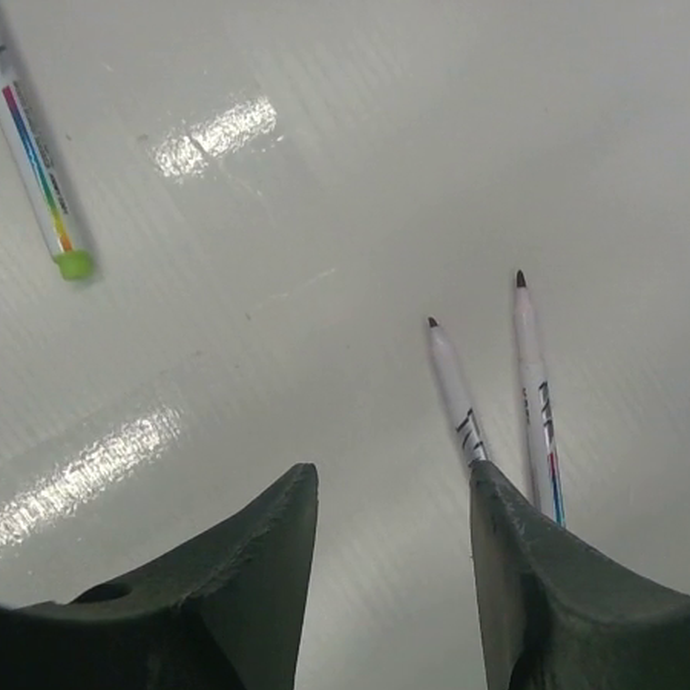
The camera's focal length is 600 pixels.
The lateral correction needed for the green cap is to the left.
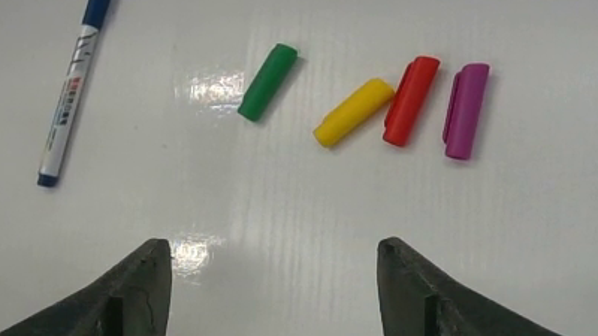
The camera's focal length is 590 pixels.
The lateral correction needed for the yellow cap at (362, 105) is to the right.
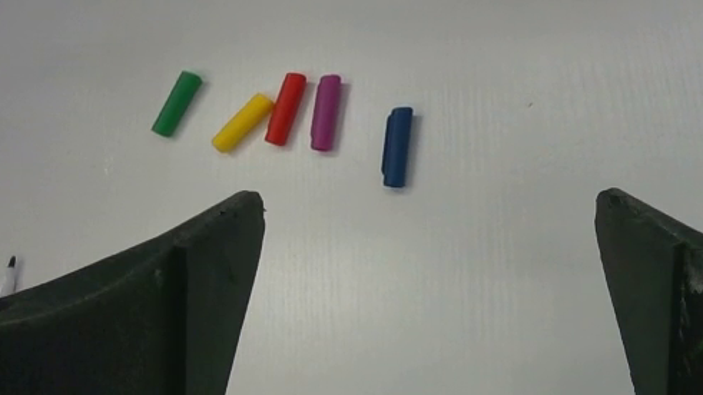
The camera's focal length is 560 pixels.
The lateral correction needed for the pen is to the left.
